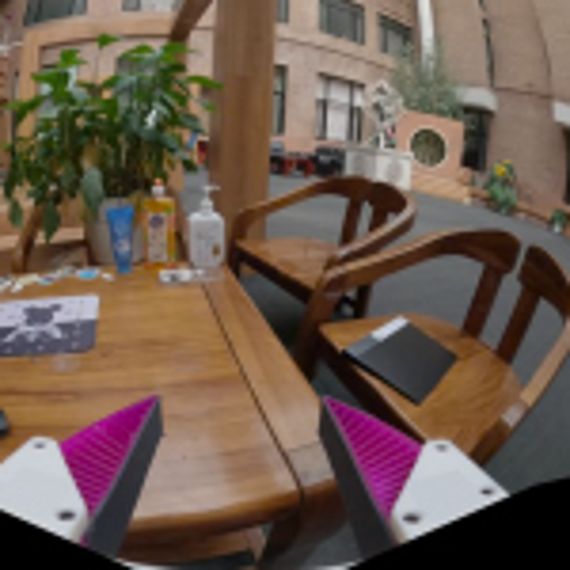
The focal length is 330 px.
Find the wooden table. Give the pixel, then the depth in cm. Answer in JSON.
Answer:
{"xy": [176, 370], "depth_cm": 45.1}

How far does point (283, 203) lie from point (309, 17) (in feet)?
22.029

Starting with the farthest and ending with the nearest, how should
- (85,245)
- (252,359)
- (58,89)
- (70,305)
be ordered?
(85,245) > (58,89) > (70,305) > (252,359)

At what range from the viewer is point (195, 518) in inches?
10.04

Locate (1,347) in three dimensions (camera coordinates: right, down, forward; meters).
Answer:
(-0.470, 0.111, 0.399)

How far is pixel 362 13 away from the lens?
5804mm

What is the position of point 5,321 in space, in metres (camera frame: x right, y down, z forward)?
(-0.529, 0.073, 0.467)

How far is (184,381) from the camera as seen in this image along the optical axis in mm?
434

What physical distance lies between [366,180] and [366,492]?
1586 mm

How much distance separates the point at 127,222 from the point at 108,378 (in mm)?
425

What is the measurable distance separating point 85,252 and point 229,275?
0.962m

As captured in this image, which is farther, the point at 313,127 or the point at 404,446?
the point at 313,127

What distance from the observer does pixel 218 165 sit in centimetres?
179.9

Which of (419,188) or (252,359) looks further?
(419,188)

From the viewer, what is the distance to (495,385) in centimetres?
73.3

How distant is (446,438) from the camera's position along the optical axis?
0.562 meters

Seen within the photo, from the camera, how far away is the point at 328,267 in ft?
3.450

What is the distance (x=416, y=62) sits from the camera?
6.405m
